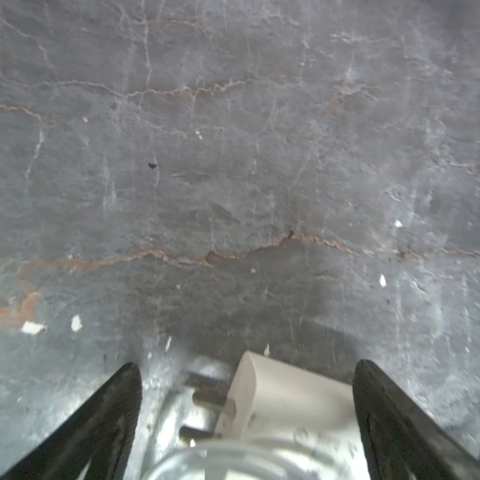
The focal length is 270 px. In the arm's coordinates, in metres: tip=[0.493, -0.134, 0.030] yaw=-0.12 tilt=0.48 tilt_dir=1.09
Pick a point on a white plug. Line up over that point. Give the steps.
White plug: at (284, 399)
Going straight down, the gripper lands at: (246, 382)
Offset right in the image ≈ 0.011 m
Offset up in the image ≈ -0.002 m
Image right, in the arm's axes = (cos(yaw), sin(yaw)) = (cos(-0.12), sin(-0.12)) = (0.993, -0.120)
Image up, in the arm's axes = (-sin(yaw), cos(yaw)) = (0.120, 0.993)
Move = offset right × image right + offset up × image up = 0.011 × (0.993, -0.120) + (-0.002) × (0.120, 0.993) = (0.011, -0.003) m
Target = tip + move = (0.493, -0.134) + (0.011, -0.003) = (0.504, -0.137) m
Length of the move = √(0.011² + (-0.003)²) = 0.011 m
Lined up before the move (within 0.02 m)? 0.011 < 0.02, so yes
